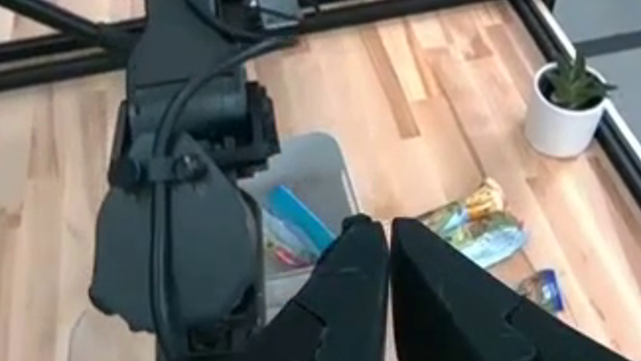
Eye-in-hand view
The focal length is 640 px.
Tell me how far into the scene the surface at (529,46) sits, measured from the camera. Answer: 79.3cm
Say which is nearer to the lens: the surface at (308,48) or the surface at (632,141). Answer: the surface at (632,141)
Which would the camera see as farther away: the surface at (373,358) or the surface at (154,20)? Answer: the surface at (154,20)
